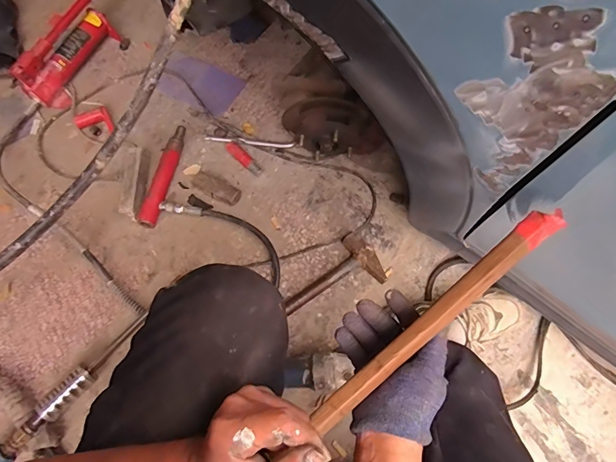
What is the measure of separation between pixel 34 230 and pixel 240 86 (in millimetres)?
645

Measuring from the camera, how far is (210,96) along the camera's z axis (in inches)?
40.93

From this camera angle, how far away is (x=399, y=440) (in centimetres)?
38.0

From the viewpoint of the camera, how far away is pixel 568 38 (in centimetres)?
32.4

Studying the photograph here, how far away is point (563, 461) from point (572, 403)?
0.109m

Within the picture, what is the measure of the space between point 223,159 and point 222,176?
4.4cm

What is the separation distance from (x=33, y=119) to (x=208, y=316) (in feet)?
3.074

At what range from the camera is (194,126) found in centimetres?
101.0

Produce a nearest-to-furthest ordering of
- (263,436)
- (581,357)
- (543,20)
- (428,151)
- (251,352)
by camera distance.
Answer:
(263,436)
(543,20)
(251,352)
(428,151)
(581,357)

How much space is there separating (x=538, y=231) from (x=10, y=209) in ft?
3.515

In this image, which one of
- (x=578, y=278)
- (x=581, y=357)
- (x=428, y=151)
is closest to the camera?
(x=428, y=151)

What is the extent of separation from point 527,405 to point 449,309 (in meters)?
0.548

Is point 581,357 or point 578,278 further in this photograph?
point 578,278

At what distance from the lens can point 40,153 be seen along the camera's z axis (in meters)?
1.000

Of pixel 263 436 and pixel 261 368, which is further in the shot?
pixel 261 368

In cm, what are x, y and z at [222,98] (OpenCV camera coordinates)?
(-22.2, -34.4, 103.7)

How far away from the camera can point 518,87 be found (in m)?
0.386

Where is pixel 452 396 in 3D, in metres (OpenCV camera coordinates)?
(0.211, 0.242, 0.583)

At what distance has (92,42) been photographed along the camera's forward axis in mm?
1060

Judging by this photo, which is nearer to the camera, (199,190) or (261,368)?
(261,368)

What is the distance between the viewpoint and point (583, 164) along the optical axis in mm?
407

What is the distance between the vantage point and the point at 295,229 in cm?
89.6

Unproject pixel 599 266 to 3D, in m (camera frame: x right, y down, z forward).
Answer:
(0.728, 0.089, 1.004)
